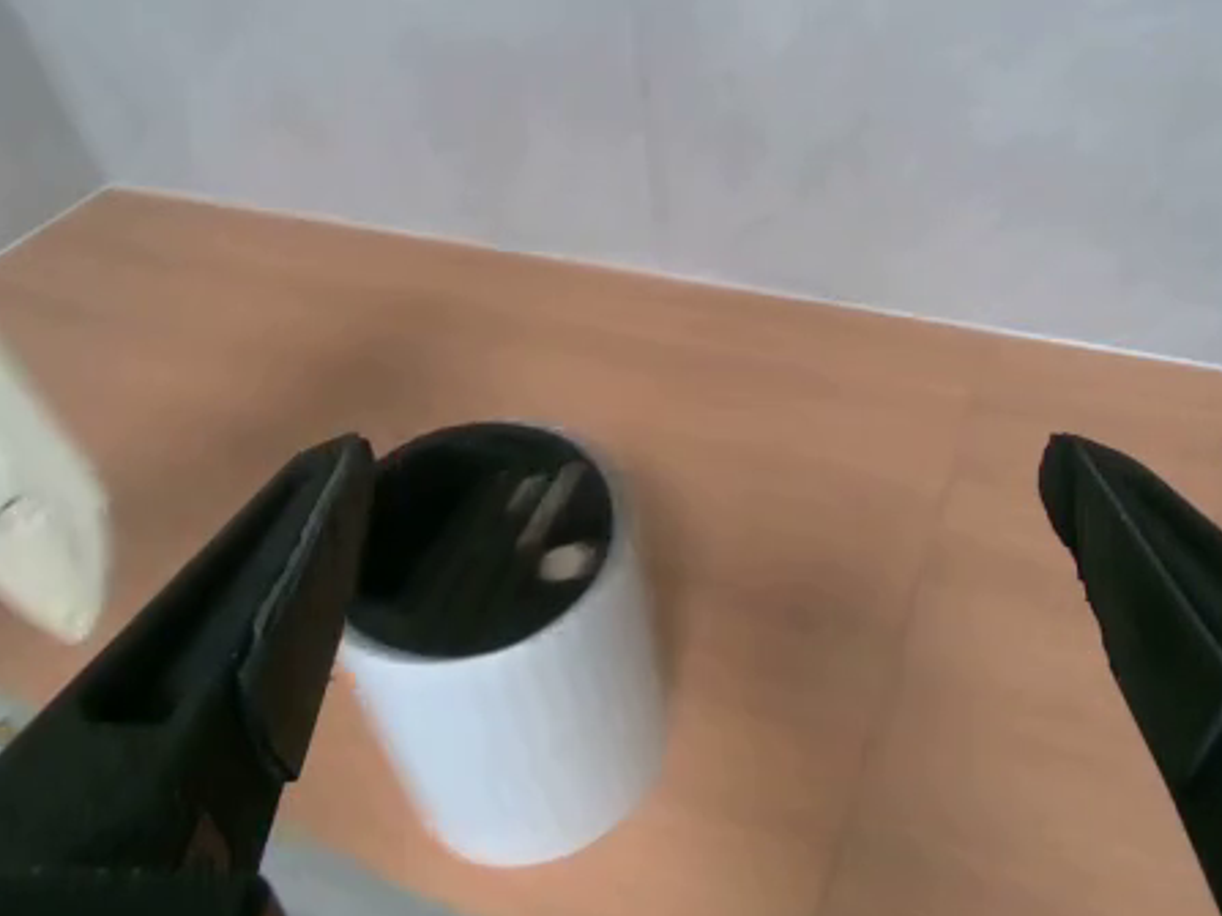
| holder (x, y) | (515, 704) |
